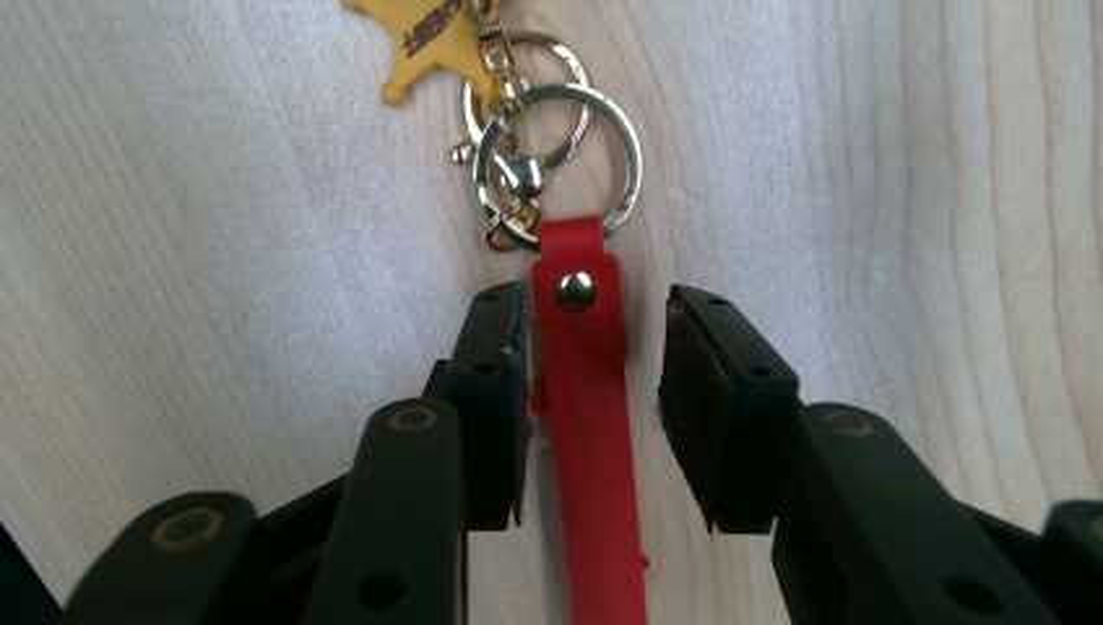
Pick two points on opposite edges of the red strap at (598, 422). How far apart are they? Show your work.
Actual span: about 1.3 cm
Edge pixels: (552, 426), (627, 420)
Apparent span = sqrt((627 - 552)^2 + (426 - 420)^2) = 75 px
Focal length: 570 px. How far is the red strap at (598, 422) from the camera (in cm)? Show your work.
Depth = focal length * actual span / apparent span = 570 * 1.3 / 75 = 9.9 cm
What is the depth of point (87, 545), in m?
0.130
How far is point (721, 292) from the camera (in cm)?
11.5
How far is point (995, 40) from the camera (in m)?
0.102
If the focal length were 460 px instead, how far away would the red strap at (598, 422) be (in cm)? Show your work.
Depth = focal length * actual span / apparent span = 460 * 1.3 / 75 = 8.0 cm
